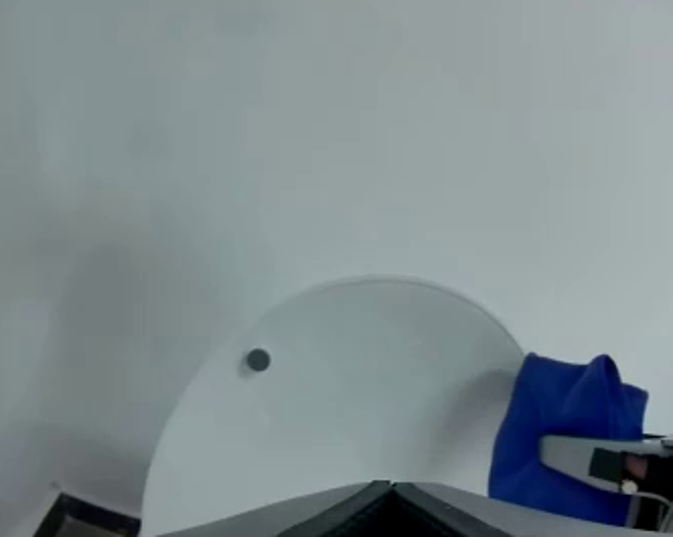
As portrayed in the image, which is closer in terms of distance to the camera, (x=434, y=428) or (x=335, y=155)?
(x=434, y=428)

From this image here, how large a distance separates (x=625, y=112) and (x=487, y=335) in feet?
2.454

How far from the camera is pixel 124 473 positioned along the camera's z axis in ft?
1.675

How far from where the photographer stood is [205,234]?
481 mm

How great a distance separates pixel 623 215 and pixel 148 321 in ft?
3.297

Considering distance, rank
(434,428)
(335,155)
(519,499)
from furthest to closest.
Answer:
(335,155), (434,428), (519,499)

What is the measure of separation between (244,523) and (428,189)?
51.2 centimetres

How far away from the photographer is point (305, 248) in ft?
1.626

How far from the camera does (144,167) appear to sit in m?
0.459

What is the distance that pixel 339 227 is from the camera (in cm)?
49.7

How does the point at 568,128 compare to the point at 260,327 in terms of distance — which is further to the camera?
the point at 568,128

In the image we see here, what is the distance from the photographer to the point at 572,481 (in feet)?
0.462

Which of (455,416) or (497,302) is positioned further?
(497,302)

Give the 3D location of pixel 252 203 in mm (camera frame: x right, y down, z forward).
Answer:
(-129, -101, 481)

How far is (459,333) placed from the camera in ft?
0.807

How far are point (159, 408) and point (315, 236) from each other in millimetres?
425

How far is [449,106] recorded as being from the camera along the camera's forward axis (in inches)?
19.14

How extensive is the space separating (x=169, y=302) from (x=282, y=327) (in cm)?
35.9

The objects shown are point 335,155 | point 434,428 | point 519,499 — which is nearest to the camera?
point 519,499

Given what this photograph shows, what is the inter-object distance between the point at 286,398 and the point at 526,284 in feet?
1.717

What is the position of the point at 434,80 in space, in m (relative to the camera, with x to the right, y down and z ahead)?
(0.152, -0.322, 0.477)

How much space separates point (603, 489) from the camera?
120 mm

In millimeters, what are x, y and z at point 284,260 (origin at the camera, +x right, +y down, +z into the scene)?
(-82, -14, 495)
